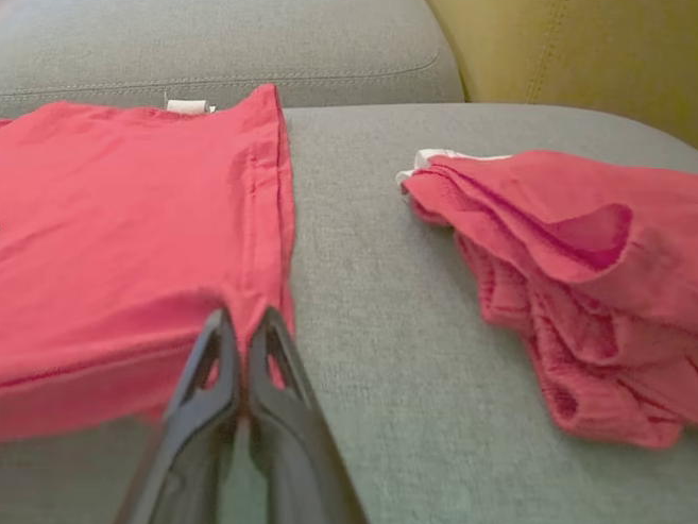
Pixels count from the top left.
Estimate how far from the lens point (343, 301) is. Use cm.
21.4 cm
Estimate how far from the lens point (44, 283) is. Use cm.
19.5 cm
Estimate how far from the lens point (442, 171) is. Use cm.
24.4 cm
Estimate how far from the lens point (639, 151) is. Use cm.
35.2 cm
Estimate how far from the lens point (453, 55) is. Use cm.
55.6 cm
Estimate how far from the lens point (416, 70) is. Use cm.
51.3 cm
What distance separates point (682, 103) from the camera? Use cm.
48.3 cm
distance from point (453, 55) to point (639, 151)? Use cm.
25.6 cm
